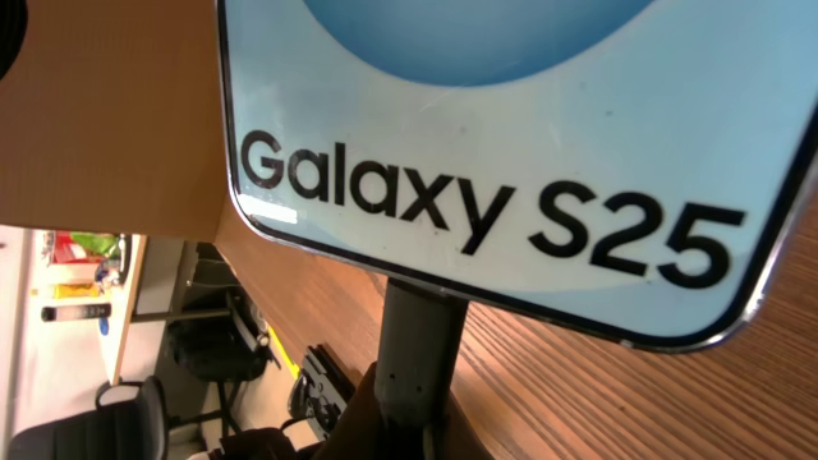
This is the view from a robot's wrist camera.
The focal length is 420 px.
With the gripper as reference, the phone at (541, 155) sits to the right.
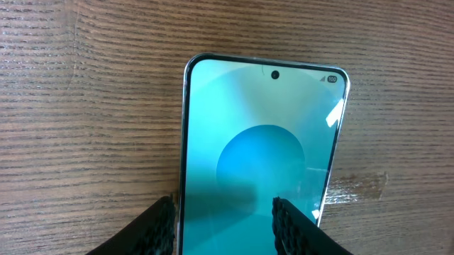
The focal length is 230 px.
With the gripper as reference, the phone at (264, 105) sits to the right.
